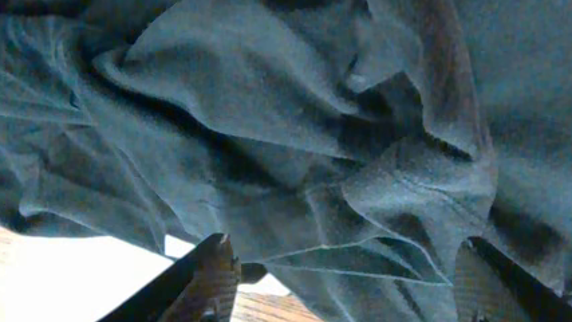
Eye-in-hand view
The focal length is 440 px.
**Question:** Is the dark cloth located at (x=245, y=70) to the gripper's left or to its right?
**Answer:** left

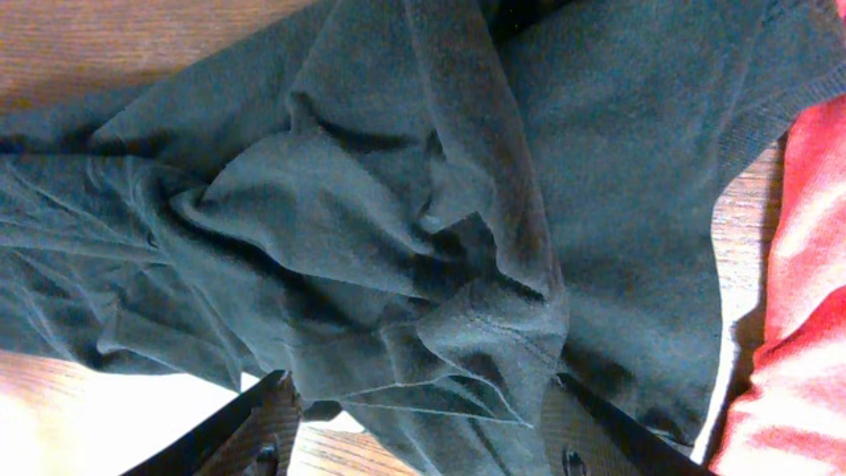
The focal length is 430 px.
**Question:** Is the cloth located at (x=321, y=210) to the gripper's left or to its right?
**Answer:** left

